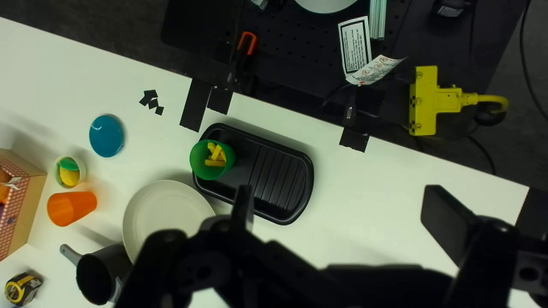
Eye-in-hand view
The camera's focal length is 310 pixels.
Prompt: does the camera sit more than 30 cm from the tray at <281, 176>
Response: yes

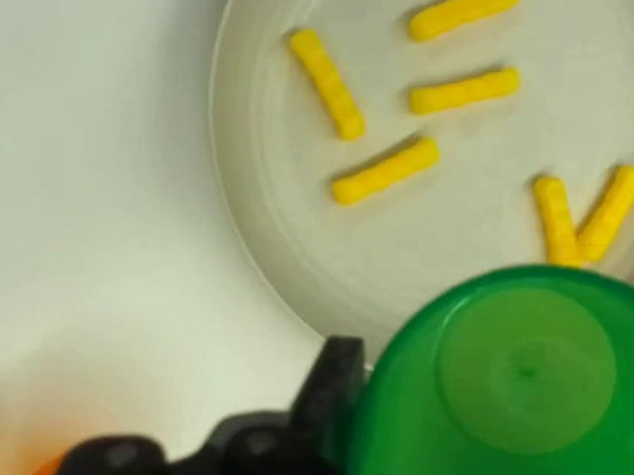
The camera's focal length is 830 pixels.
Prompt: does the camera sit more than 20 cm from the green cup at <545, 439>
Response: no

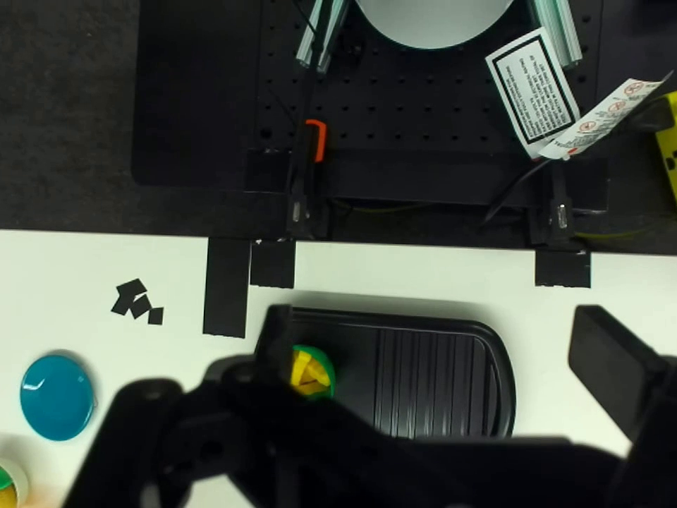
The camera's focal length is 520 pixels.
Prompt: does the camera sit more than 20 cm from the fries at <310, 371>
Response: yes

